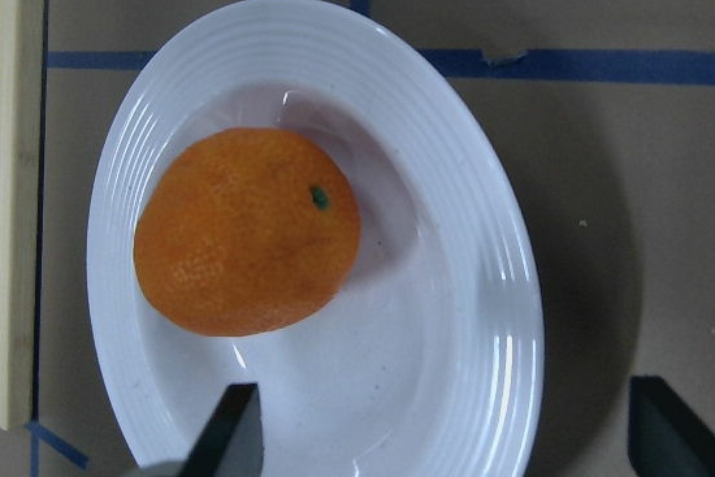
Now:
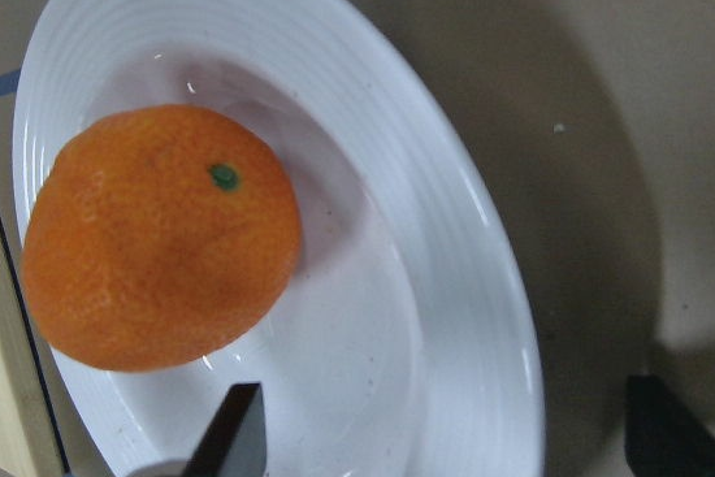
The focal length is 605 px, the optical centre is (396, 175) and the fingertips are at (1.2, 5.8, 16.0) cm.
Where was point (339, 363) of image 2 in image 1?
[353, 366]
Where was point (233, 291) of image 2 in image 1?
[309, 287]
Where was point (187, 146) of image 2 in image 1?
[299, 168]
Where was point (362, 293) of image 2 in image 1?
[390, 312]
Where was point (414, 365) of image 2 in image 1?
[424, 380]
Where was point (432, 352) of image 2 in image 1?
[455, 366]
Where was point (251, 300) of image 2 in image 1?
[317, 297]
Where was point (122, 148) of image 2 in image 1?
[255, 159]
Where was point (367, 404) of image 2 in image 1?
[369, 405]
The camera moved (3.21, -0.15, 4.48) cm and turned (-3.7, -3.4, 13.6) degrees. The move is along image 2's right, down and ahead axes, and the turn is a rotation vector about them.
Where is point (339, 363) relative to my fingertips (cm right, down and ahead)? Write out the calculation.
Same point in image 1: (353, 366)
Lens distortion: small
Corrected for the turn = (353, 366) rotated by (3.7, 3.4, -13.6) degrees = (430, 325)
Shift in x = 430 − 339 = 91 px
Pixels from centre = 430 − 396 = 34 px
Depth = (focal length × move right − pixels from centre × move ahead) ÷ shift = (605 × 3.21 − 34 × 4.48) ÷ 91 = (1942.05 − 152.32) ÷ 91 = 1789.73 ÷ 91 = 19.7 cm
Right of the camera = (x − centre x) × depth ÷ focal length = (339 − 396) × 19.7 ÷ 605 = -1.9 cm
Down from the camera = (y − centre y) × depth ÷ focal length = (363 − 175) × 19.7 ÷ 605 = 6.1 cm
Offset = (right, down, depth) − fingertips = (-1.9, 6.1, 19.7) − (1.2, 5.8, 16.0) = (-3.1, 0.3, 3.7) cm
Is that point where the fingertips would close? no
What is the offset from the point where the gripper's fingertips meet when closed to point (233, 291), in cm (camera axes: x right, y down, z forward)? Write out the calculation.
Same point in image 1: (309, 287)
Lens distortion: small
Corrected for the turn = (309, 287) rotated by (3.7, 3.4, -13.6) degrees = (369, 260)
Shift in x = 369 − 233 = 136 px
Pixels from centre = 369 − 396 = -27 px
Depth = (focal length × move right − pixels from centre × move ahead) ÷ shift = (605 × 3.21 − (-27) × 4.48) ÷ 136 = (1942.05 − (-120.96)) ÷ 136 = 2063.01 ÷ 136 = 15.2 cm
Right of the camera = (x − centre x) × depth ÷ focal length = (233 − 396) × 15.2 ÷ 605 = -4.1 cm
Down from the camera = (y − centre y) × depth ÷ focal length = (291 − 175) × 15.2 ÷ 605 = 2.9 cm
Offset = (right, down, depth) − fingertips = (-4.1, 2.9, 15.2) − (1.2, 5.8, 16.0) = (-5.3, -2.9, -0.8) cm
Is that point where the fingertips would close? no
